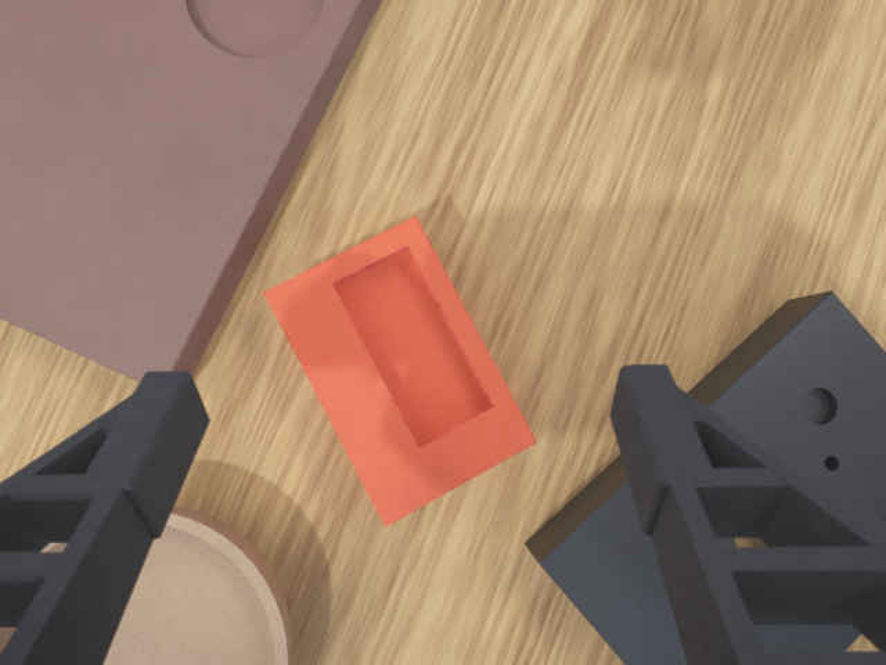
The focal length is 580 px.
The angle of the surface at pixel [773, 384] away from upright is 90 degrees.
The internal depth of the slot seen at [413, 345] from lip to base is 7 millimetres.
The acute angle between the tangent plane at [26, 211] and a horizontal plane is 0 degrees.
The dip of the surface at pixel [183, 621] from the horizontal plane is 0 degrees.
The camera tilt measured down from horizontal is 84 degrees.
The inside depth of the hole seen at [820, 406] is 4 millimetres.
